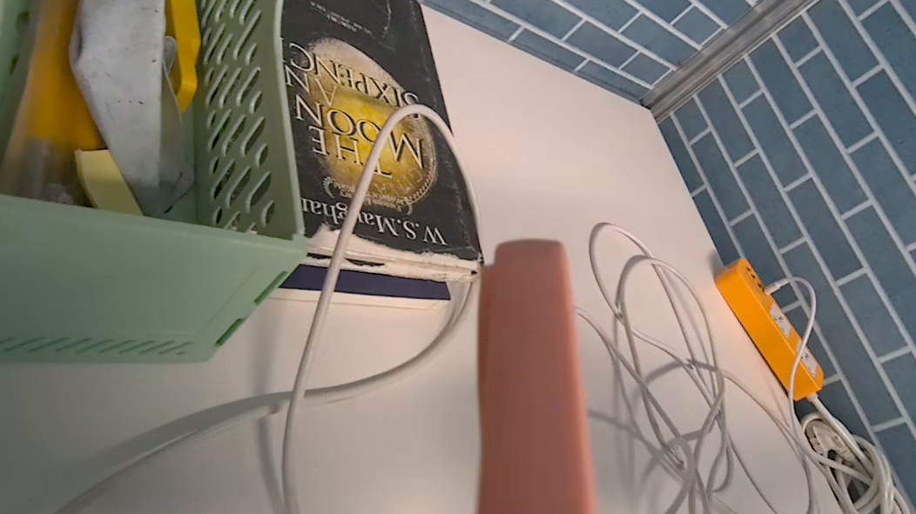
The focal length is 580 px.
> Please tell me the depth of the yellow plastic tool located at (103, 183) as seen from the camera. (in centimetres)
22.2 cm
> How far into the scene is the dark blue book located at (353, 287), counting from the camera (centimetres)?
29.7 cm
